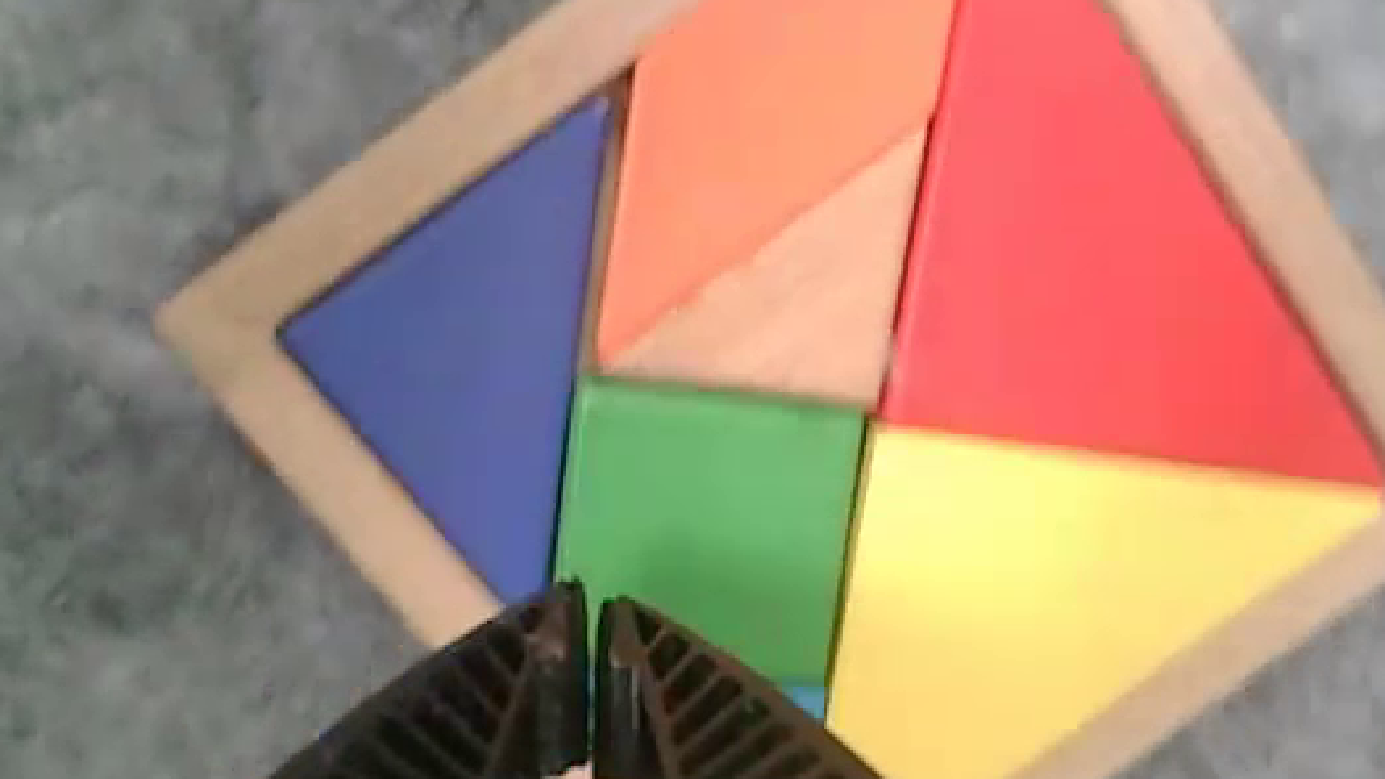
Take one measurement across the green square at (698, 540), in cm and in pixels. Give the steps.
Real size: about 3.6 cm
Endpoints: (561, 520), (842, 563)
Size in the image = sqrt((842 - 561)^2 + (563 - 520)^2) = 284 px
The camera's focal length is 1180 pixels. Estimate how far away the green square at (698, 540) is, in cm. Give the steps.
Depth = focal length * real size / size in the image = 1180 * 3.6 / 284 = 15.0 cm
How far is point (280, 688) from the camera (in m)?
0.153
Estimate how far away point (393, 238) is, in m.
0.140
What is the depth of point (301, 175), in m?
0.142
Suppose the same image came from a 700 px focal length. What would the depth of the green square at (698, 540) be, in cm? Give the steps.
Depth = focal length * real size / size in the image = 700 * 3.6 / 284 = 8.9 cm
